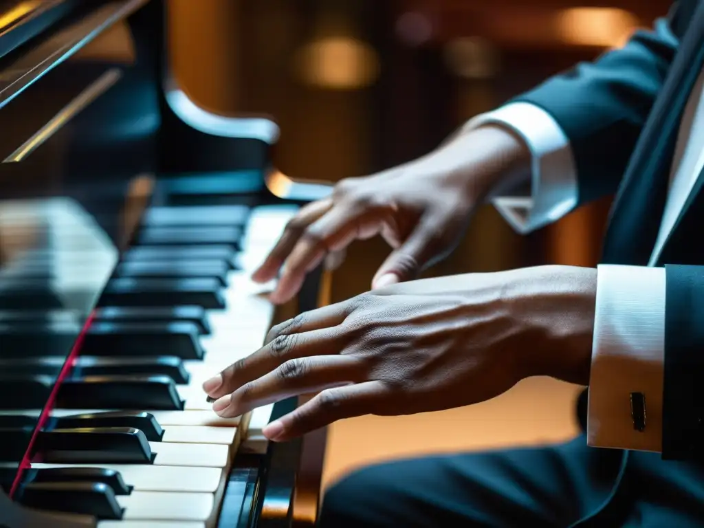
- viewer distance to the black piano key at pixel x=119, y=392: 71.9 cm
- the white shirt cuff at pixel x=627, y=356 camera depth: 67.1 cm
